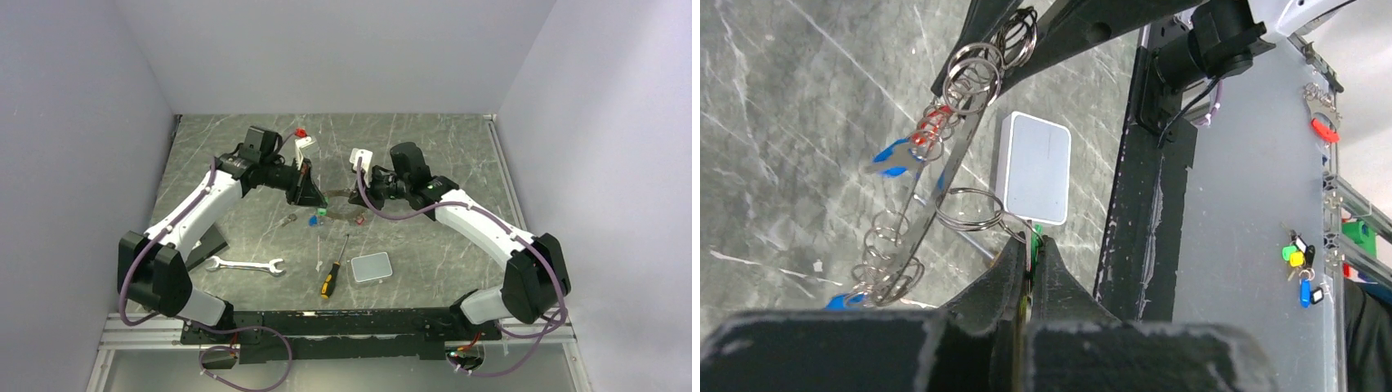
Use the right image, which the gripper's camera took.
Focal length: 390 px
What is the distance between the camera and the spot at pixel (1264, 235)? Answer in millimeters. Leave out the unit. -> 609
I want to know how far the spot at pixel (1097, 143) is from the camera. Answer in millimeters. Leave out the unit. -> 458
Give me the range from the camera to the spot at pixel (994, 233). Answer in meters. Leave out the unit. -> 0.370
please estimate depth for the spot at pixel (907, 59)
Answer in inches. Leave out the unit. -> 14.0
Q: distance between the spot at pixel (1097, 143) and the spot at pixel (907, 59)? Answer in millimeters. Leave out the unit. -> 221
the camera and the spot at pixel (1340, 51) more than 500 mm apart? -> yes
